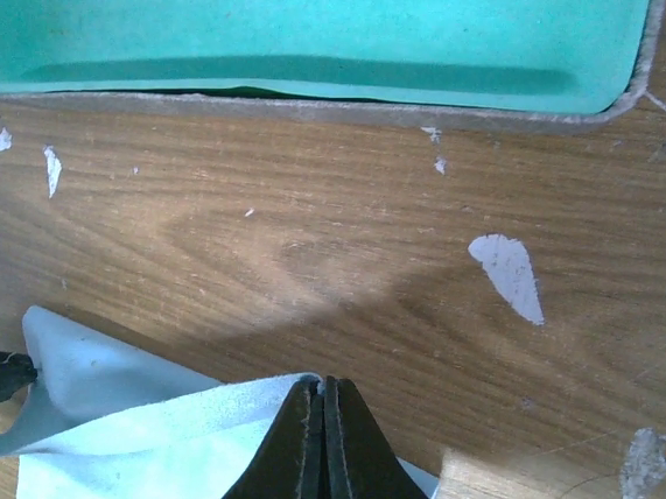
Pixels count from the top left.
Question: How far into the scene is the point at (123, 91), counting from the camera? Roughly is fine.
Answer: Depth: 11 centimeters.

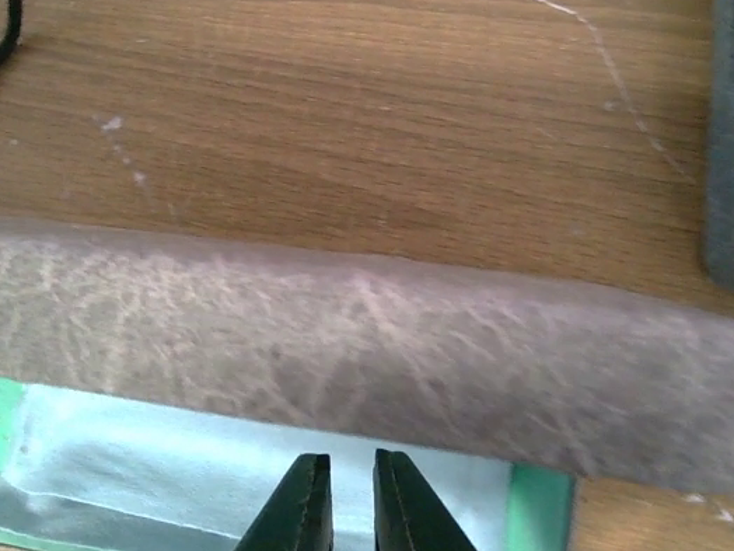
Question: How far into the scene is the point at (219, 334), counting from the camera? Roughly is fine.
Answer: Depth: 6 centimeters.

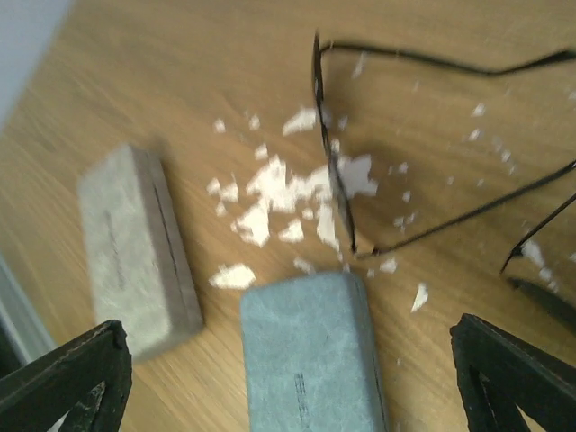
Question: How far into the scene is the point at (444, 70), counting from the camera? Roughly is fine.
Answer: Depth: 21 centimeters.

